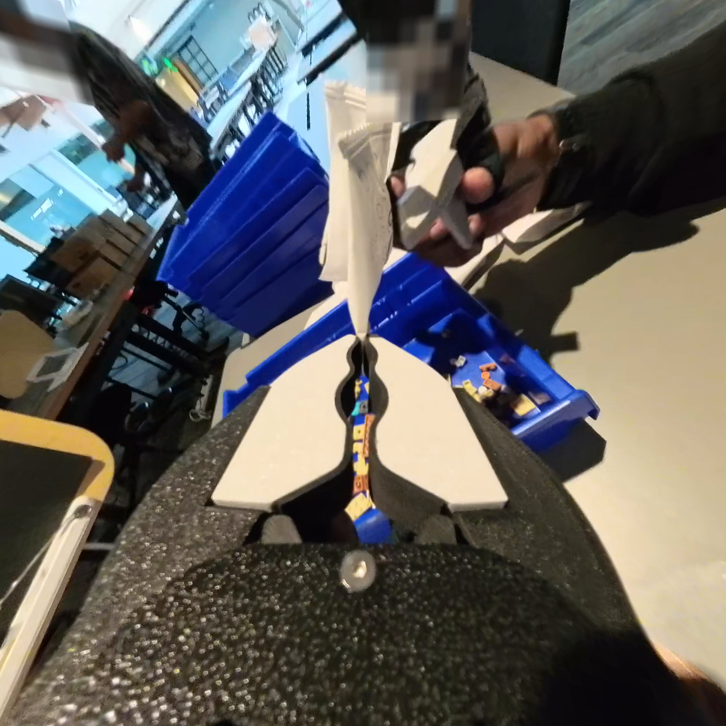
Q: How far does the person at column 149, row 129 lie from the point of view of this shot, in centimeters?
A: 173.3
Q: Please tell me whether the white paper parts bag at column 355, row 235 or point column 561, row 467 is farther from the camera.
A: point column 561, row 467
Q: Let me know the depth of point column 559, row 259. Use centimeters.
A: 34.0
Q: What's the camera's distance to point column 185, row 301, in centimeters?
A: 308.6
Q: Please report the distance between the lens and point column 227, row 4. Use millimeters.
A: 4376
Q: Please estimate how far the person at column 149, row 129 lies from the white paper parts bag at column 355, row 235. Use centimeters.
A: 240.4
